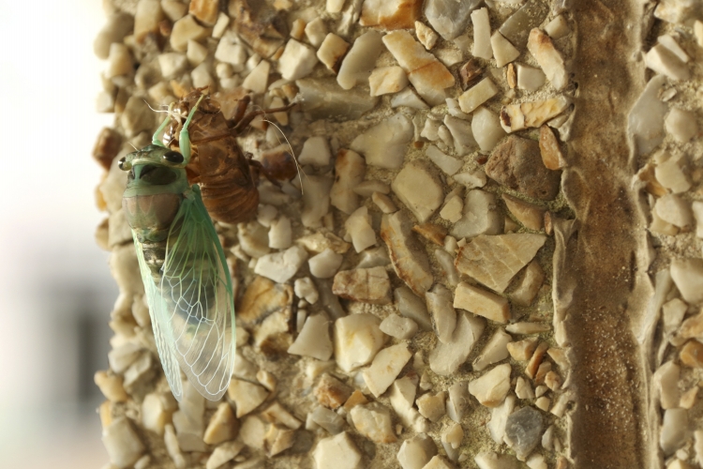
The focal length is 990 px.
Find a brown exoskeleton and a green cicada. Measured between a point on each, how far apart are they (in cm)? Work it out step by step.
Brown exoskeleton: pixel (221, 157), depth ≈ 17.7 cm
Green cicada: pixel (182, 267), depth ≈ 17.8 cm
Gap across the image ≈ 2.1 cm
Depth gap = 17.8 − 17.7 = 0.1 cm
Straight-line distance = √(gap across the image² + depth gap²) = √(2.1² + 0.1²) = 2.1 cm
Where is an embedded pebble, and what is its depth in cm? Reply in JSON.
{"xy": [498, 257], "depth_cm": 16.7}
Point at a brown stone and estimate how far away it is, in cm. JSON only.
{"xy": [522, 169], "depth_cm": 16.5}
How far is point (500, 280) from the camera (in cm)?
16.7
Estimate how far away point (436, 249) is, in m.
0.17
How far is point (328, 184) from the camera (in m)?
0.18
